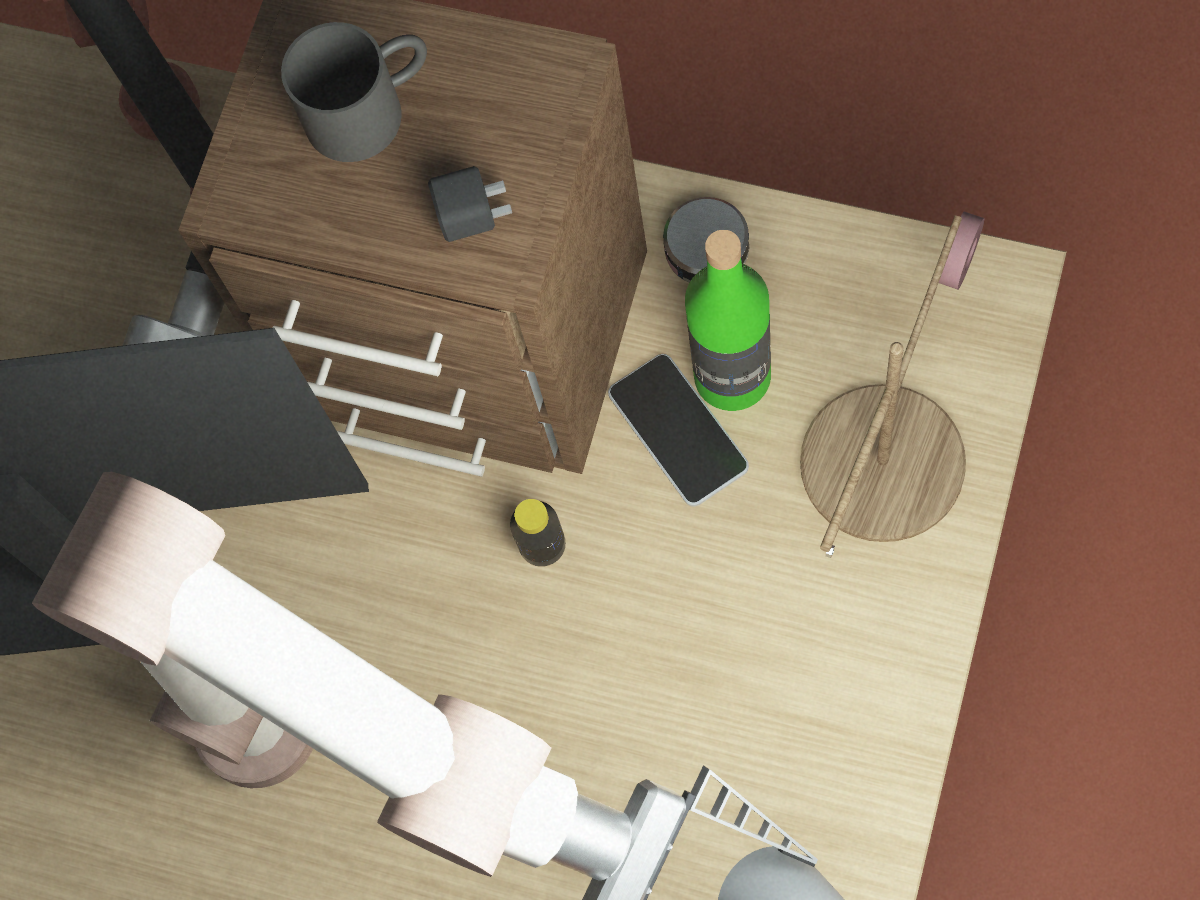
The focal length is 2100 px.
The distance from the camera to the mug seen at column 340, row 81 is 174 cm.
From the lens, the can seen at column 695, row 230 is about 208 cm away.
From where the picture was taken, the bottle seen at column 537, row 532 is about 194 cm away.
The camera sees the surface at column 58, row 498 at a depth of 187 cm.
